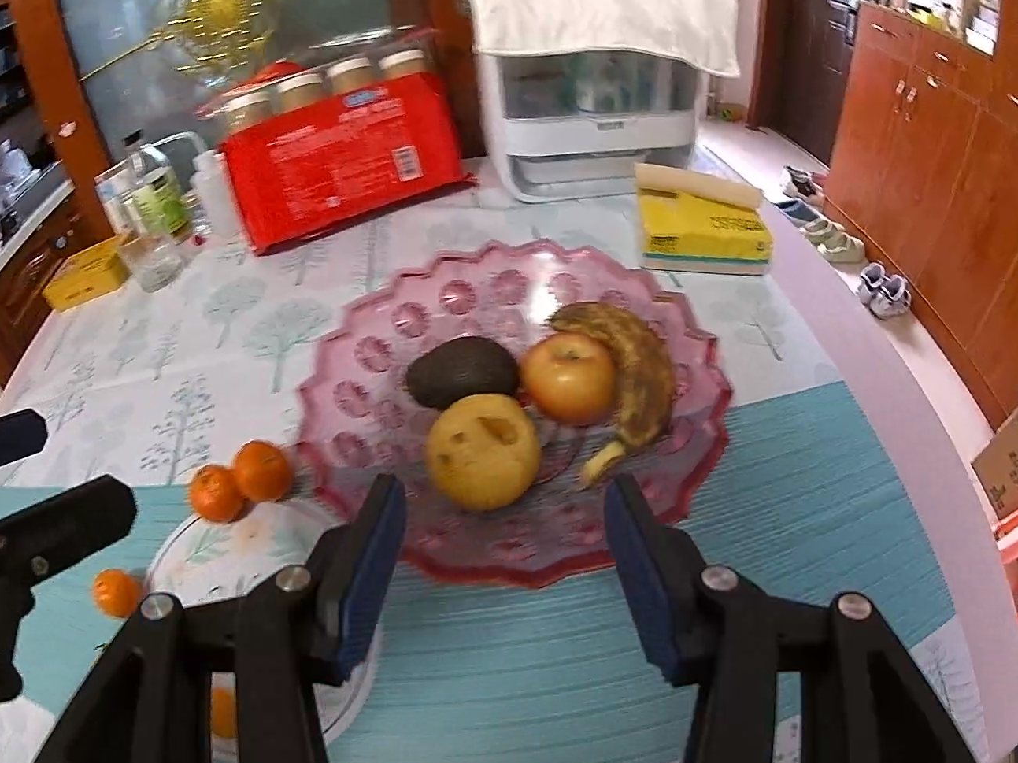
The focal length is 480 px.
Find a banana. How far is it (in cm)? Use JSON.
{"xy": [644, 369], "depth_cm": 29.6}
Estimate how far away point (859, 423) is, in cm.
31.7
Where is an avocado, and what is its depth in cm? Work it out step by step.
Position in the image: (469, 366)
Opposite edges: (405, 383), (515, 360)
Apparent size = sqrt((515 - 405)^2 + (383 - 360)^2) = 112 px
Real size: about 7.9 cm
Distance = focal length * real size / apparent size = 480 * 7.9 / 112 = 33.9 cm
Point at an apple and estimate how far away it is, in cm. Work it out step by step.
Position in the image: (570, 369)
Opposite edges: (520, 378), (615, 378)
Apparent size = 615 - 520 = 95 px
Real size: about 6.3 cm
Distance = focal length * real size / apparent size = 480 * 6.3 / 95 = 31.8 cm
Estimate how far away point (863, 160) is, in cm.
147.5
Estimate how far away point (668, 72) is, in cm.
45.9
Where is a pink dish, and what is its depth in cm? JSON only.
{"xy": [364, 427], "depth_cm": 31.6}
